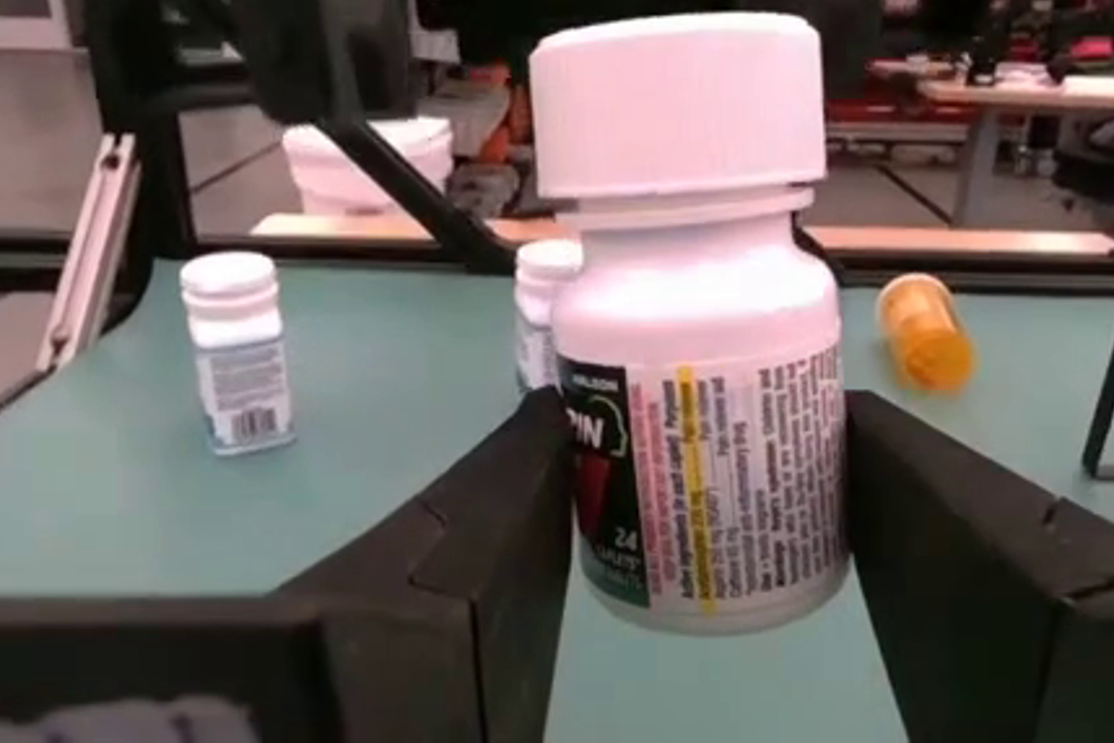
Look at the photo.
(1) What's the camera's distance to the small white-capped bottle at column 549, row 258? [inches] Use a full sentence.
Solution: In this image, the depth of the small white-capped bottle at column 549, row 258 is roughly 15.7in.
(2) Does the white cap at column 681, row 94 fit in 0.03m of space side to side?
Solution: yes
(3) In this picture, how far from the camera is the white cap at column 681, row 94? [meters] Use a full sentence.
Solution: The distance from the camera to the white cap at column 681, row 94 is 0.086m.
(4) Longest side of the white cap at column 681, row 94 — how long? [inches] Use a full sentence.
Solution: From one end to the other, the white cap at column 681, row 94 is roughly 1.3in.
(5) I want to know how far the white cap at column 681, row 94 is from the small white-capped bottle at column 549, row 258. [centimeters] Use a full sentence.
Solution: The distance of the white cap at column 681, row 94 from the small white-capped bottle at column 549, row 258 is about 31.6cm.
